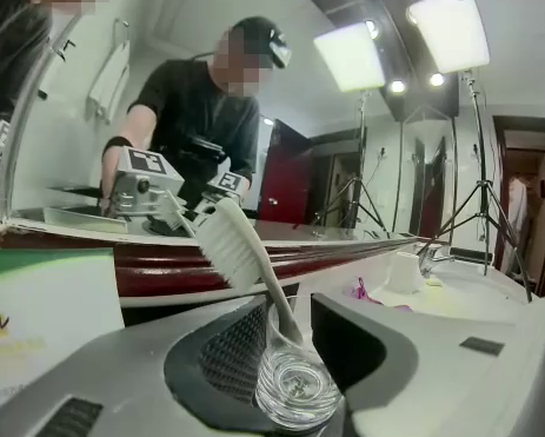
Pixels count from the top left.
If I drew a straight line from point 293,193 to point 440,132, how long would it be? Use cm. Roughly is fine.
161 cm.
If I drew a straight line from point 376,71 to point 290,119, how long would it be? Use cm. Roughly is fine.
141 cm.
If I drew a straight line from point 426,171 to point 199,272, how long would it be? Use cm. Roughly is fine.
179 cm.
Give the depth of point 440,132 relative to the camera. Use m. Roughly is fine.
1.06 m.
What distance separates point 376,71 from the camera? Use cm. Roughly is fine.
71 cm.
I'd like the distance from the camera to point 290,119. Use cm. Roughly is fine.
201 cm.
